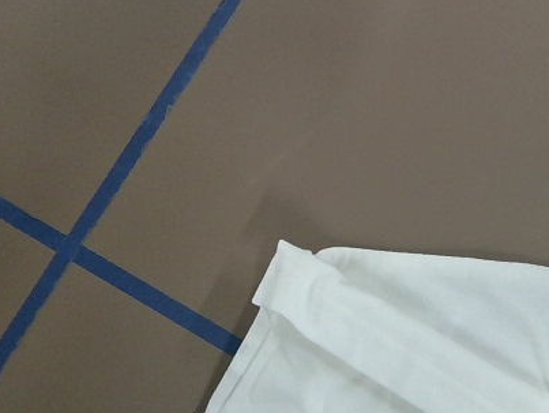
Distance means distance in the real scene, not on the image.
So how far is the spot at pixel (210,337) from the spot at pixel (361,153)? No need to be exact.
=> 13 cm
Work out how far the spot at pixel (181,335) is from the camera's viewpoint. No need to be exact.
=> 34 cm
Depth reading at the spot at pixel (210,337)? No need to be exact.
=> 34 cm
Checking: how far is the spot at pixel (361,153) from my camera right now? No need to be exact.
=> 35 cm
